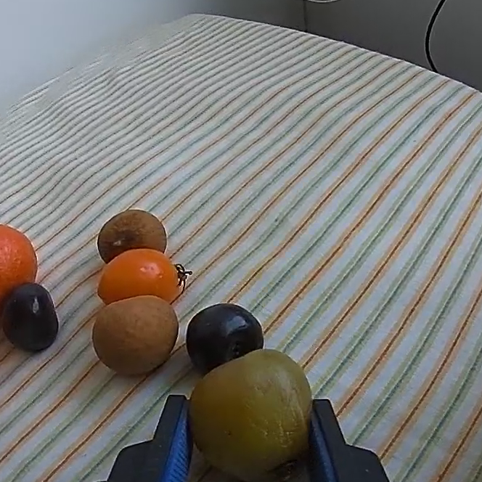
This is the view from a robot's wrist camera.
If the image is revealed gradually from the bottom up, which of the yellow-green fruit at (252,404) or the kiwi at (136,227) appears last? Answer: the kiwi
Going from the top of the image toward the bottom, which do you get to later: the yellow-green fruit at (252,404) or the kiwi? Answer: the yellow-green fruit
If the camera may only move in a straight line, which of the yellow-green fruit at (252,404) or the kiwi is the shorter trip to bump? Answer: the yellow-green fruit
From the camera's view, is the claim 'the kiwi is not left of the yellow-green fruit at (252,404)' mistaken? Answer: yes
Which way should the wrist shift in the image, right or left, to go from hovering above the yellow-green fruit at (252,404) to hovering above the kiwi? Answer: left
